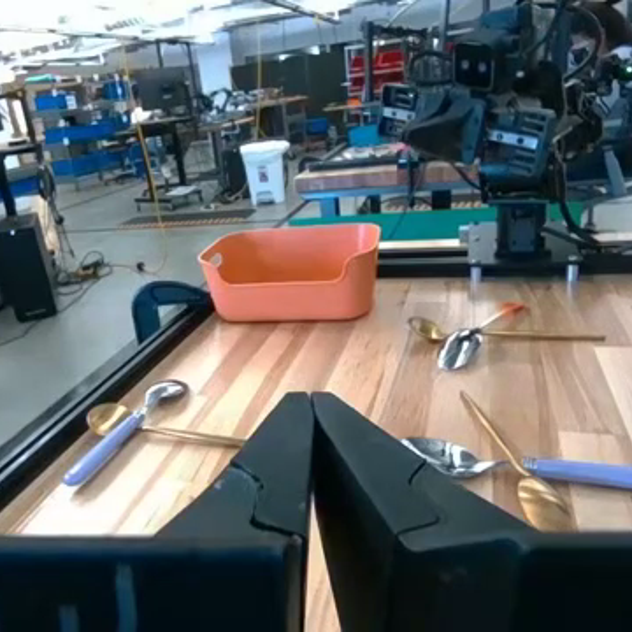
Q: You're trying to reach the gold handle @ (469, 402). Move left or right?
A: Right
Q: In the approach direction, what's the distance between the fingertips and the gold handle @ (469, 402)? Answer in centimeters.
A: 30.3 cm
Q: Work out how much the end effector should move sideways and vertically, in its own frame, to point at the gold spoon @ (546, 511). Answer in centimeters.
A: 15.5 cm to the right, 16.0 cm down
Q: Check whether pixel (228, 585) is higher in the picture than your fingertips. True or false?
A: False
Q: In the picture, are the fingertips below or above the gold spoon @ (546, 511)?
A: Above
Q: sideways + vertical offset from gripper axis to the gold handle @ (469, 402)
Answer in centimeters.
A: 15.4 cm to the right, 15.8 cm down
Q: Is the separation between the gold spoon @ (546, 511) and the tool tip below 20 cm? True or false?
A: False
